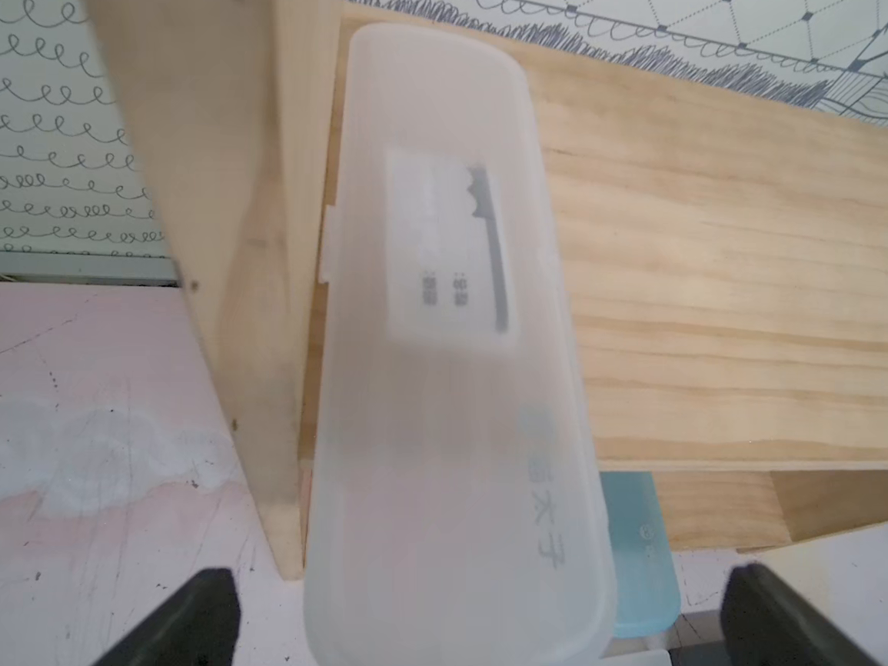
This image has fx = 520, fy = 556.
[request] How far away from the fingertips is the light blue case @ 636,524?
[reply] roughly 0.306 m
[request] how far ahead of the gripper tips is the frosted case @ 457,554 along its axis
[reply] roughly 0.019 m
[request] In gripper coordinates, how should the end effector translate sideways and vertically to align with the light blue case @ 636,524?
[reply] right 0.110 m, down 0.207 m
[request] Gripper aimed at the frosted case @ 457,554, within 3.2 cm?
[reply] yes
